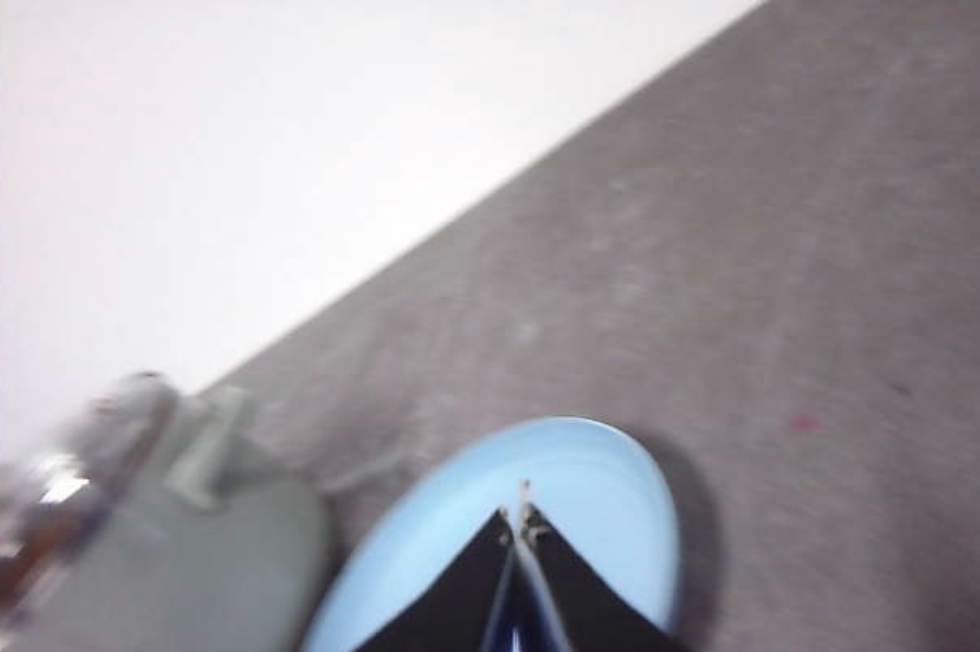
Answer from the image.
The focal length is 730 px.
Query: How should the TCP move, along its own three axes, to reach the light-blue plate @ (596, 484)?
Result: Right: 3.7 cm; down: 9.2 cm; forward: 18.0 cm.
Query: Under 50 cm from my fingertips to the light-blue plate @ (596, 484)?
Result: Yep.
